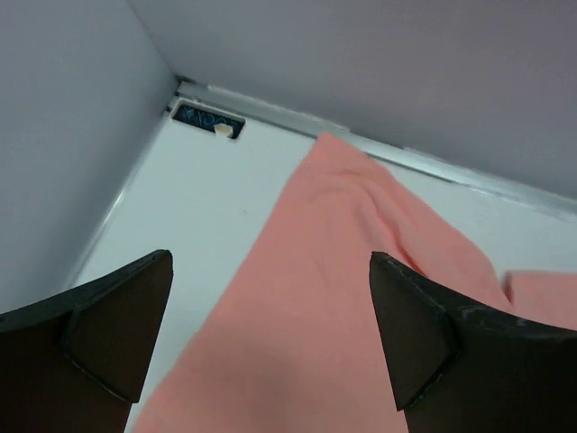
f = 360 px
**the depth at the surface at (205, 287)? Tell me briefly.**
Seen from the camera, the surface at (205, 287) lies at a depth of 17.0 in.

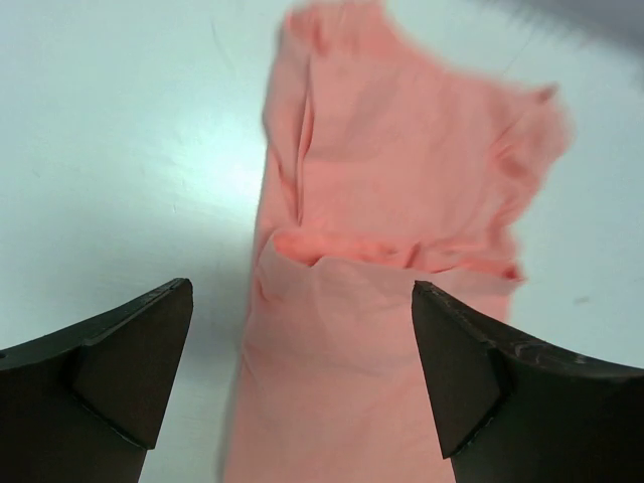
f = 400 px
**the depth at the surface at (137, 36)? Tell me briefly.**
Seen from the camera, the surface at (137, 36) lies at a depth of 11.2 in.

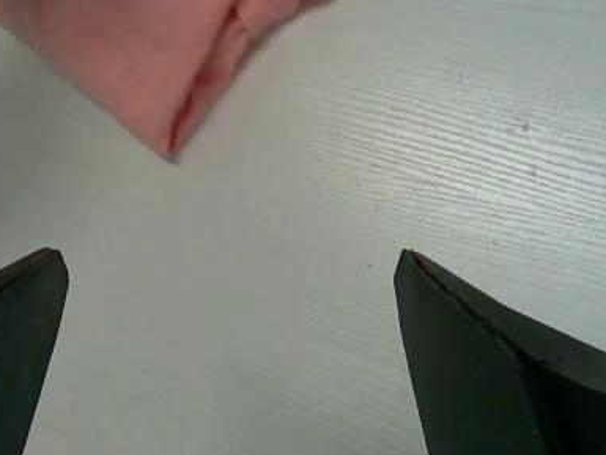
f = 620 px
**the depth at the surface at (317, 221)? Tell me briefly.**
Seen from the camera, the surface at (317, 221) lies at a depth of 13.2 in.

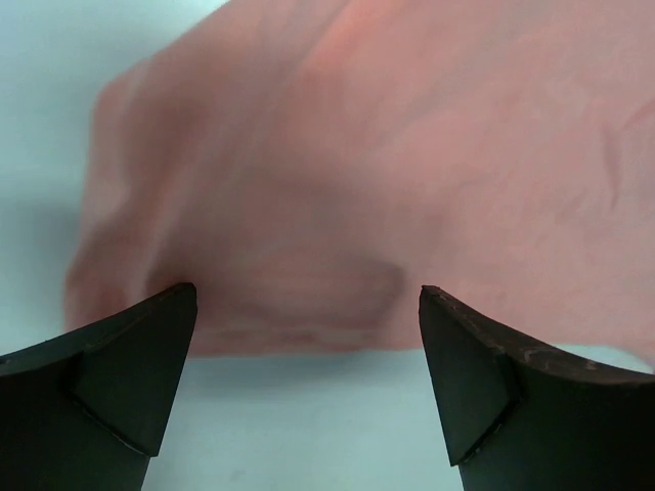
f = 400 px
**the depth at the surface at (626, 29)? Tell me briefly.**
Seen from the camera, the surface at (626, 29) lies at a depth of 5.5 in.

